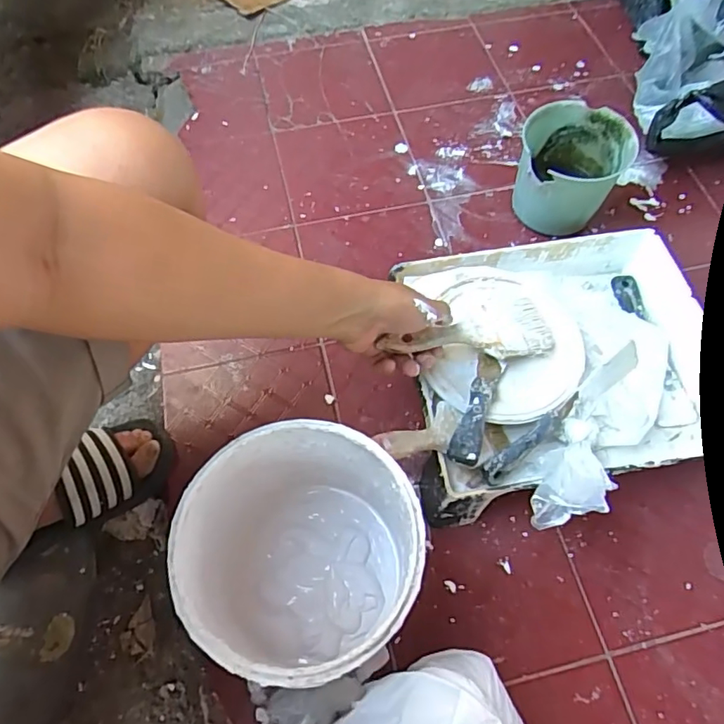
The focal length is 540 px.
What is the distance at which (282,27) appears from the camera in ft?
3.39

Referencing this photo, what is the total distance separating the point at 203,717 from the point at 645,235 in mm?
750

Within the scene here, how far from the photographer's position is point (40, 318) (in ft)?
1.00

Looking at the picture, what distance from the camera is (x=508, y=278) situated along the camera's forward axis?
655 mm

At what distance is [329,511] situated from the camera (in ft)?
1.92

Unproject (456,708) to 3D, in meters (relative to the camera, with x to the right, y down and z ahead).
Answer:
(0.064, 0.235, 0.367)

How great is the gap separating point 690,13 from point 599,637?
0.88 m

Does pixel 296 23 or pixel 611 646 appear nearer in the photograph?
pixel 611 646

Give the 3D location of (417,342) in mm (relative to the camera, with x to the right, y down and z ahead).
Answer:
(57, -20, 551)

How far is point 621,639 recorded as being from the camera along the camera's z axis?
0.54 metres

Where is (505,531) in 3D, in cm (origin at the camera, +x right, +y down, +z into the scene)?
(15.5, 18.3, 58.7)

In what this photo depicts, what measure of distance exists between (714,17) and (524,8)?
0.37 m

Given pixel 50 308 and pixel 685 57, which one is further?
pixel 685 57

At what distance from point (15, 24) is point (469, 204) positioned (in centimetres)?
101.5

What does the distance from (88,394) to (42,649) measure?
323 millimetres

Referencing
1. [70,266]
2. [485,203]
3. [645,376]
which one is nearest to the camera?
[70,266]

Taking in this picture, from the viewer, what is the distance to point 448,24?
103.3cm

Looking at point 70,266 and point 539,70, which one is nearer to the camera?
point 70,266

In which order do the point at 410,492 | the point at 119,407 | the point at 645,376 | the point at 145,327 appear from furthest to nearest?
the point at 119,407 → the point at 645,376 → the point at 410,492 → the point at 145,327

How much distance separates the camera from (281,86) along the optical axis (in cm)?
94.8

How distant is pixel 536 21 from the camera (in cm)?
102.8

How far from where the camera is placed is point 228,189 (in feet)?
2.73

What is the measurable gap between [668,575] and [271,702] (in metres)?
0.42
